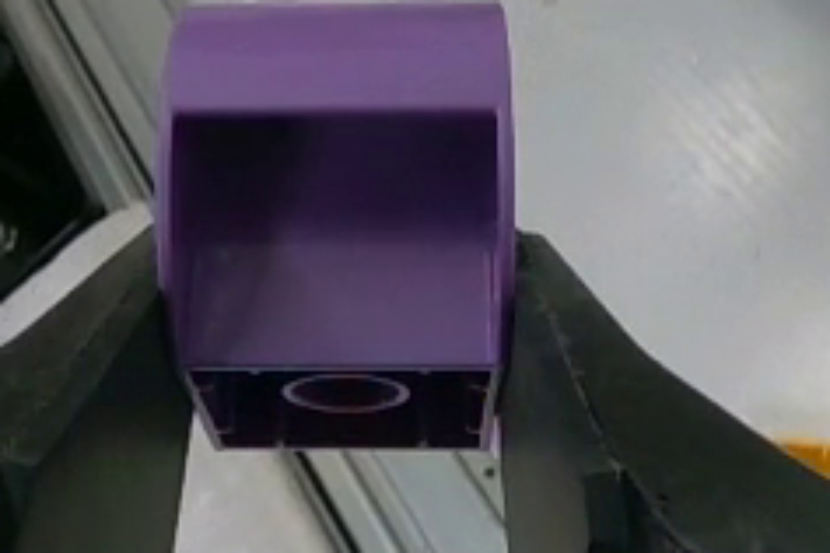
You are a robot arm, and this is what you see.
Does the purple brick measure less than 0.062 meters from side to side?
Answer: Yes
Can you tell how far the purple brick is from the camera? In metres, please. Leave out the unit.
Answer: 0.127
